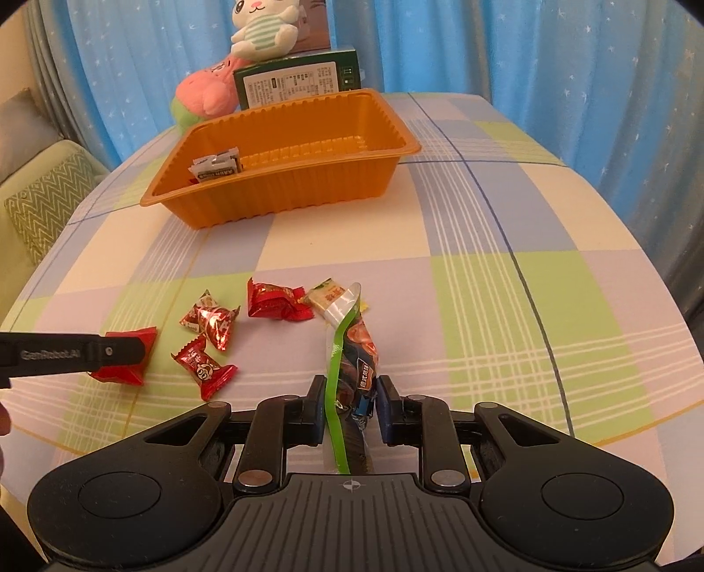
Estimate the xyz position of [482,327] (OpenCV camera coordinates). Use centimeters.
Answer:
(8.9, 1.6, 21.1)

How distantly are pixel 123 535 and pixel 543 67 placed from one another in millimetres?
941

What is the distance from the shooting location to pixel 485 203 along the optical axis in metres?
0.308

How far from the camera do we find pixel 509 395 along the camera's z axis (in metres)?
0.177

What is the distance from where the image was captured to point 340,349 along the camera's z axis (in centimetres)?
13.2

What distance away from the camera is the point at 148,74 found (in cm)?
76.7

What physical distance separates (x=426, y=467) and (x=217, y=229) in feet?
1.051

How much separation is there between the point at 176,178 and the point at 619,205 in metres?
1.107

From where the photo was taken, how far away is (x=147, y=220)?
35.7 cm

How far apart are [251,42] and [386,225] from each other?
418 millimetres

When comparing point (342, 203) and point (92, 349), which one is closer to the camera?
point (92, 349)

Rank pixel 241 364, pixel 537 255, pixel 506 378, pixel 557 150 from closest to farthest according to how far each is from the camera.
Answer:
pixel 506 378 < pixel 241 364 < pixel 537 255 < pixel 557 150

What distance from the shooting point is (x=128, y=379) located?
0.604ft

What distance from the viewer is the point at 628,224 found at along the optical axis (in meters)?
0.746

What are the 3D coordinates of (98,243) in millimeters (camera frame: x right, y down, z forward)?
(-342, -82, 343)

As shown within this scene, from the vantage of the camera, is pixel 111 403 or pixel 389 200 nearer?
pixel 111 403

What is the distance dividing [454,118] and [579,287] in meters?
0.401

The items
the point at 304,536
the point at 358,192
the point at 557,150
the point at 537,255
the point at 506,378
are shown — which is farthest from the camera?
the point at 557,150

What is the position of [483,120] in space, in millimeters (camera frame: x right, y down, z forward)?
(232, -323, 479)

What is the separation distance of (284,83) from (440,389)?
502mm

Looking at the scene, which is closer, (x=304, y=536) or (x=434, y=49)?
(x=304, y=536)

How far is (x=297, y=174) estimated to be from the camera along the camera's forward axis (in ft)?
0.910

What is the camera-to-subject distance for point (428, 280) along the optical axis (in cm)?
24.5
